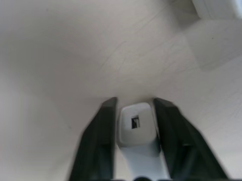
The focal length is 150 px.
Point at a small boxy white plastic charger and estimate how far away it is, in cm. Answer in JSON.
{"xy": [136, 126], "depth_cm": 9.3}
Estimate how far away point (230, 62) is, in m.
0.090
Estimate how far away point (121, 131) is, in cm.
9.1
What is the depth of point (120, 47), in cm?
8.6
